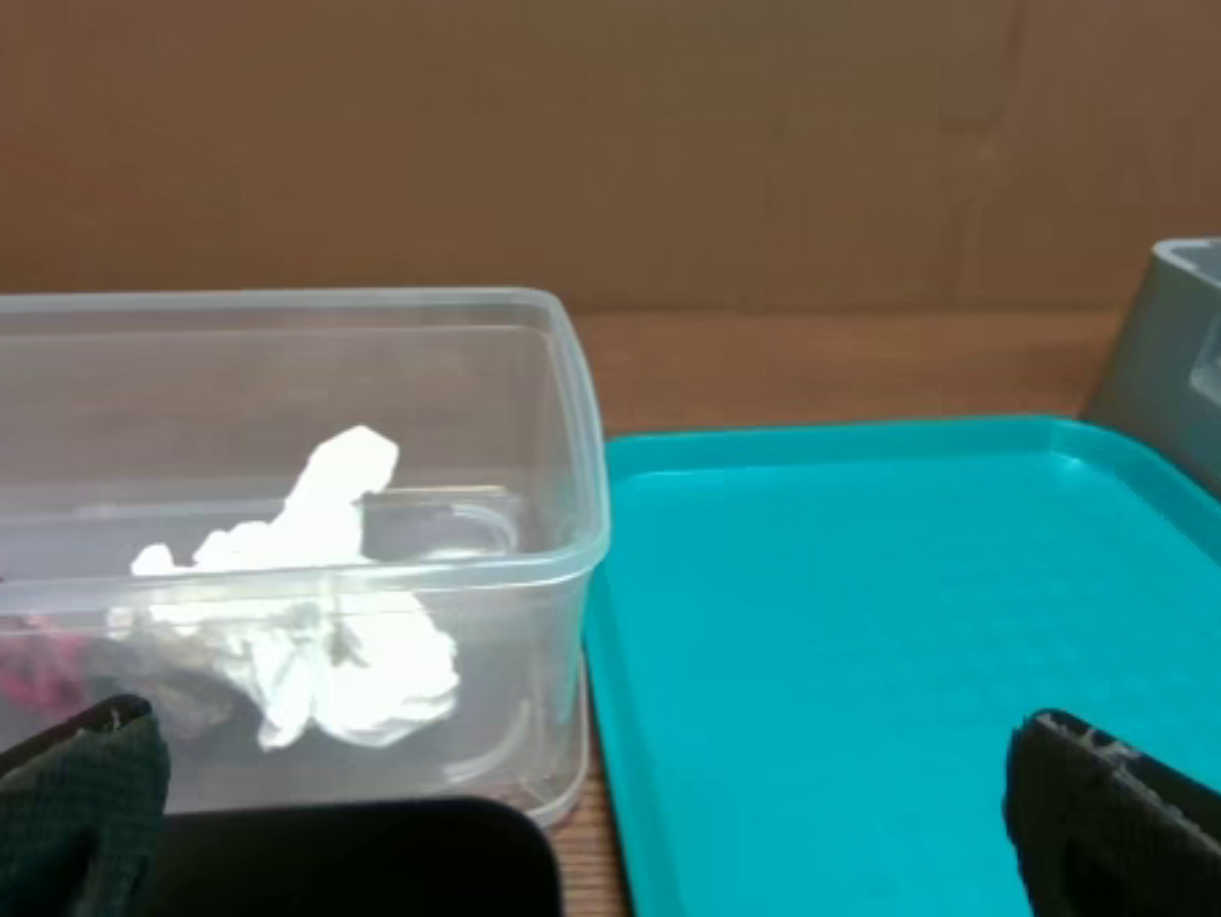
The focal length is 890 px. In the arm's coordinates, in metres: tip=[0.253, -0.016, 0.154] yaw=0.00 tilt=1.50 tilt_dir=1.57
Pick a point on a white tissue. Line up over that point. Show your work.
White tissue: at (345, 663)
Where the gripper would land: below the picture
Gap right in the picture ≈ -0.063 m
Gap up in the picture ≈ 0.115 m
Picture right, in the arm's axes = (cos(yaw), sin(yaw)) = (cos(0.00), sin(0.00)) = (1.000, 0.000)
Picture up, in the arm's axes = (-sin(yaw), cos(yaw)) = (0.000, 1.000)
Move = gap right × picture right + gap up × picture up = -0.063 × (1.000, 0.000) + 0.115 × (0.000, 1.000) = (-0.063, 0.115) m
Goal = tip + move = (0.253, -0.016) + (-0.063, 0.115) = (0.190, 0.099) m
Length of the move = √((-0.063)² + 0.115²) = 0.131 m
Already lined up (within 0.02 m)? 0.131 ≥ 0.02, so no
